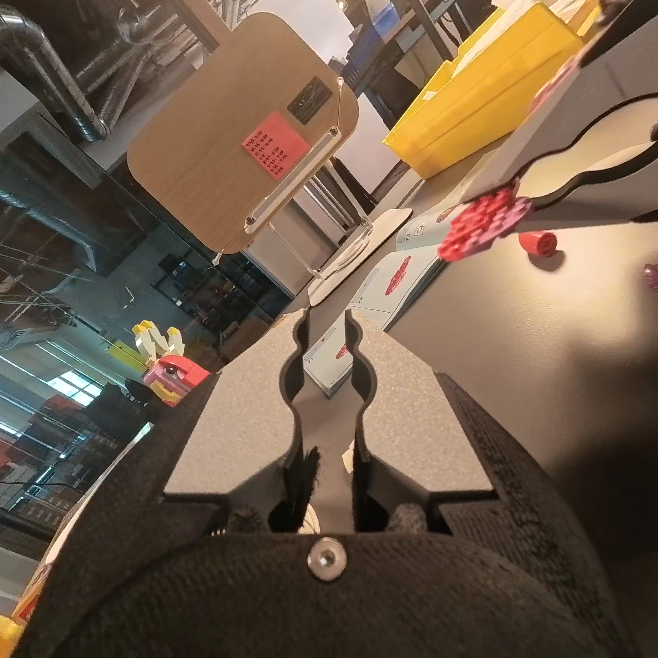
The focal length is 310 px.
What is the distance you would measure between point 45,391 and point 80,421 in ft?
4.37

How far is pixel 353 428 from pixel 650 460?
157 millimetres

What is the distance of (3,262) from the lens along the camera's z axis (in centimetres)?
384.4

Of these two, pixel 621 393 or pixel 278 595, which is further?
pixel 621 393

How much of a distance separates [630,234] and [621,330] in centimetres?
7.1

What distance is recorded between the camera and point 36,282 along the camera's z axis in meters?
4.46

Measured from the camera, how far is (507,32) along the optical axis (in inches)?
13.50

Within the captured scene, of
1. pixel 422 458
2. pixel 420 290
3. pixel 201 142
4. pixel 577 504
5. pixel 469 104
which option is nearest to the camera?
pixel 422 458

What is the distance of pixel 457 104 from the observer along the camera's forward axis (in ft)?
1.44

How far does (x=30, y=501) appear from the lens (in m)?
2.71

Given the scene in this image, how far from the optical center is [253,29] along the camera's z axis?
51.8 cm

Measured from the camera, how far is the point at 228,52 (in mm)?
517

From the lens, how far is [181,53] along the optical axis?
360.3cm

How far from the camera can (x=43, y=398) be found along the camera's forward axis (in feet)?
15.58

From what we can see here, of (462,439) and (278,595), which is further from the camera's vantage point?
(462,439)

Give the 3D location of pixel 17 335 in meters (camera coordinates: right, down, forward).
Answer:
(-4.725, 0.129, 4.835)

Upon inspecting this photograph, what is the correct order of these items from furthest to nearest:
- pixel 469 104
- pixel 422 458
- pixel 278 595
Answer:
pixel 469 104
pixel 422 458
pixel 278 595

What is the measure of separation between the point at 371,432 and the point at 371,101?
281.3cm

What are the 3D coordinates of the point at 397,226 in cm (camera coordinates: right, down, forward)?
(10.9, -15.8, 50.1)

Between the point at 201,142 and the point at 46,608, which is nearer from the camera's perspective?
the point at 46,608

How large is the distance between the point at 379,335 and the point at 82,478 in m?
4.59

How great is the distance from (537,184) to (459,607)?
0.34 metres

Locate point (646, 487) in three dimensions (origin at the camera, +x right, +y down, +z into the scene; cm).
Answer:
(10.3, 5.1, 9.7)
